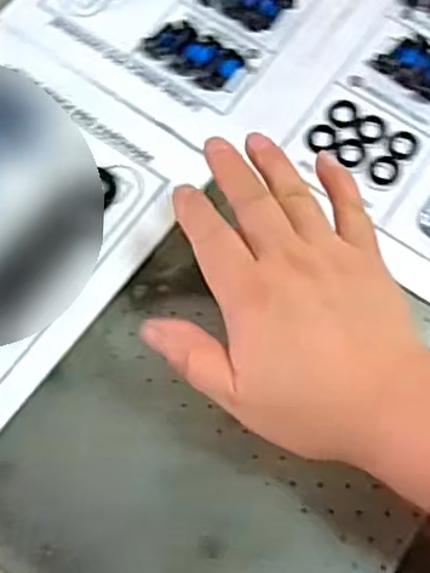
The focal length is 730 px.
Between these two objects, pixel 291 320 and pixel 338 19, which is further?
pixel 338 19

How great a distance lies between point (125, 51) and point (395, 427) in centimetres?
31.2

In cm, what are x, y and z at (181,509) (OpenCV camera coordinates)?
(-1.6, 11.4, 39.1)

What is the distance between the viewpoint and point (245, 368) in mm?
306

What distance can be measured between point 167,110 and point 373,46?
0.135m

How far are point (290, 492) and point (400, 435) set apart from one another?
12.0 centimetres

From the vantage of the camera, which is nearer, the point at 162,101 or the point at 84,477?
the point at 84,477

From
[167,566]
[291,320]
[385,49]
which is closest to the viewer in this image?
[291,320]

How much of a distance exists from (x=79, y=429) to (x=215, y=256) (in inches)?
5.49

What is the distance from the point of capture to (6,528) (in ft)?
1.332

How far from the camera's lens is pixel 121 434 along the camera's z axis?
40.8 cm

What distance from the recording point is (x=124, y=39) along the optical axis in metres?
0.481

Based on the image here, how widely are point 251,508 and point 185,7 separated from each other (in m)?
0.310

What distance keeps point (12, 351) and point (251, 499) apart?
158mm

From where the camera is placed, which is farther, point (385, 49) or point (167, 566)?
point (385, 49)

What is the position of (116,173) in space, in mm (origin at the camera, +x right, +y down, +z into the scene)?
(-57, -67, 447)

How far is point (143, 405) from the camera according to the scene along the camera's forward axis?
0.411m

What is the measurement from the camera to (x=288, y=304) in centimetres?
30.4

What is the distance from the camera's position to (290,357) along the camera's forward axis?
0.296 meters

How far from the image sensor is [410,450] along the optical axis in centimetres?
27.5

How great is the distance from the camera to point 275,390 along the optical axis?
299mm

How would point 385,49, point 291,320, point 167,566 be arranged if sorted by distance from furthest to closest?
point 385,49 → point 167,566 → point 291,320

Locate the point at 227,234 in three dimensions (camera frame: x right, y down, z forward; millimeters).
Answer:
(6, -24, 339)
